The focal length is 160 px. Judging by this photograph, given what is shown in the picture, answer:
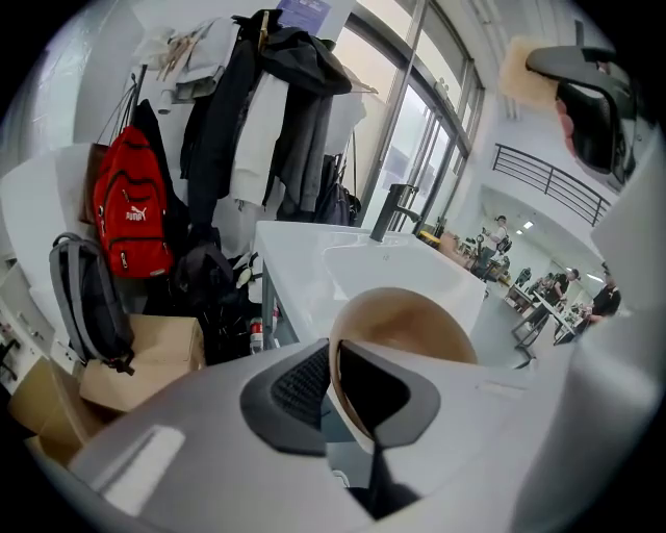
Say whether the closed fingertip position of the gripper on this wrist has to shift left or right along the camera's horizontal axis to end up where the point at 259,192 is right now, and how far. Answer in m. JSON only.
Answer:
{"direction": "left", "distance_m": 0.284}

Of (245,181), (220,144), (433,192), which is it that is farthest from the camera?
(433,192)

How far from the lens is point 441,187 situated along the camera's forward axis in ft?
8.466

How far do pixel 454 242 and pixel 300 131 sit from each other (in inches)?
141.05

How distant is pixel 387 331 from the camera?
13.8cm

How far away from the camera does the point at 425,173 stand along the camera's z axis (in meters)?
2.099

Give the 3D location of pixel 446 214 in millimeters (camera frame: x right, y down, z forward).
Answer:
(2762, -1149, 3142)

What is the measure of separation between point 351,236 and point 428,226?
3.477 m

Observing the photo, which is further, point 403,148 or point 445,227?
point 445,227

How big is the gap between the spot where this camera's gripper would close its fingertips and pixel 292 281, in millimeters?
143

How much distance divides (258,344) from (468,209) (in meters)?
4.385

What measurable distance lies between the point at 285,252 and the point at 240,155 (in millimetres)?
411

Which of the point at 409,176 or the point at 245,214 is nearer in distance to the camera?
the point at 245,214

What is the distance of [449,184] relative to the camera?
8.838 ft

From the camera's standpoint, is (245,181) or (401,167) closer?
(245,181)

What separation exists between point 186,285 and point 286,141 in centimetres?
77.0

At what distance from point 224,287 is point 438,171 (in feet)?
11.288

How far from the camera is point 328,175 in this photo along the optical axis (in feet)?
2.597

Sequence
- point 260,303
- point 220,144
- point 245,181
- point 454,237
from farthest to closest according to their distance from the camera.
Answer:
point 454,237, point 260,303, point 245,181, point 220,144

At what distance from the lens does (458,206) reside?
2909 mm

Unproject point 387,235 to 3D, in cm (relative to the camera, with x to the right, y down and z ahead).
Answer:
(21.6, -10.4, 57.0)

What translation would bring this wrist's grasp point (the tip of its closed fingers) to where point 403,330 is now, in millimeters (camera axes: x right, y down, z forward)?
(63, 12, 28)

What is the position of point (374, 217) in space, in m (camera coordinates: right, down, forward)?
(0.604, -0.646, 2.097)

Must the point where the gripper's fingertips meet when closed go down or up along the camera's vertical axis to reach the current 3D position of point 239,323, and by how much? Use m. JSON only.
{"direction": "down", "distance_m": 0.295}

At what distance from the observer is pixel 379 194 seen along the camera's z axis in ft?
6.270

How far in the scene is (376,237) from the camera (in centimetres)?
49.3

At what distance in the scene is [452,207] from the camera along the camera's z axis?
9.896ft
